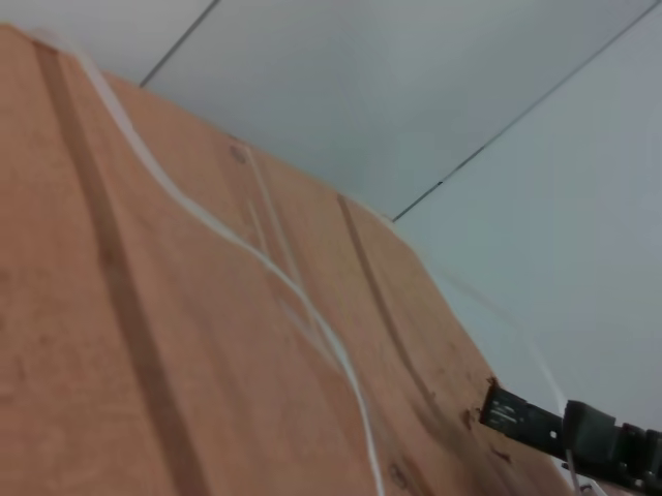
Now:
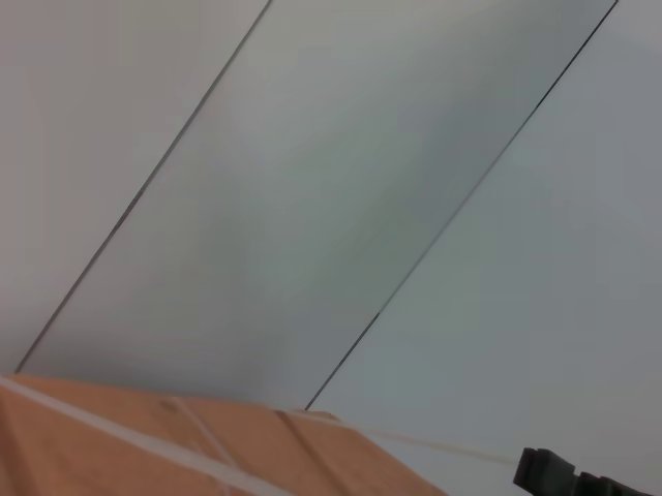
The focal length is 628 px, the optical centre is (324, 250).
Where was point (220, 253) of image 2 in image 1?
[350, 26]
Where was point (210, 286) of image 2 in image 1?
[331, 62]
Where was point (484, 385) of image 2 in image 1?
[592, 233]
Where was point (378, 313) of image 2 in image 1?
[494, 138]
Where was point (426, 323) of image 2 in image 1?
[546, 158]
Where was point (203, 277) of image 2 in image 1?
[326, 49]
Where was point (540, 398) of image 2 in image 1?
[652, 257]
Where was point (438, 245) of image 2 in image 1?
[584, 73]
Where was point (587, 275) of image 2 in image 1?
out of view
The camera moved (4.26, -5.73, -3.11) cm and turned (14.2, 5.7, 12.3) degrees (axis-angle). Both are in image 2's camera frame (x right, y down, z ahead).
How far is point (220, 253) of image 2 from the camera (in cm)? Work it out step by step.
In image 1: (350, 26)
Lens distortion: small
With the camera's turn undone = (350, 26) rotated by (-14.2, -5.7, -12.3) degrees = (258, 195)
Shift in y = 195 - 253 = -58 px
Pixels from centre = 195 - 250 = -55 px
Depth = (focal length · move down - pixels from centre · move ahead) / shift = (628 · (-5.73) - (-55) · (-3.11)) / (-58) = (-3598.44 - 171.05) / (-58) = -3769.49 / (-58) = 65.0 cm
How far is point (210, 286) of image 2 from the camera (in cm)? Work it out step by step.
In image 1: (331, 62)
Lens distortion: small
With the camera's turn undone = (331, 62) rotated by (-14.2, -5.7, -12.3) degrees = (247, 231)
Shift in y = 231 - 286 = -55 px
Pixels from centre = 231 - 250 = -19 px
Depth = (focal length · move down - pixels from centre · move ahead) / shift = (628 · (-5.73) - (-19) · (-3.11)) / (-55) = (-3598.44 - 59.09) / (-55) = -3657.53 / (-55) = 66.5 cm
